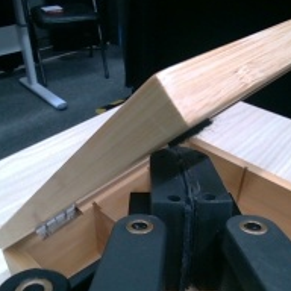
(1) In three-dimensional space, how far apart are the surface at (59, 35) and the surface at (118, 56)?
(A) 0.2 m
(B) 0.7 m
(C) 0.3 m
(D) 0.5 m
Solution: (D)
(2) From the viewpoint of this shot, is the surface at (118, 56) under 4 m away?
(A) Yes
(B) No
Solution: (A)
(3) Does the surface at (8, 114) appear deeper in the image than the surface at (205, 137)?
(A) Yes
(B) No
Solution: (A)
(4) Of the surface at (138, 16) and the surface at (59, 35), which one is farther from the camera?
(A) the surface at (138, 16)
(B) the surface at (59, 35)
Solution: (B)
(5) camera to the surface at (3, 16) distance pls
(A) 13.8 m
(B) 7.2 m
(C) 1.9 m
(D) 3.7 m
Solution: (C)
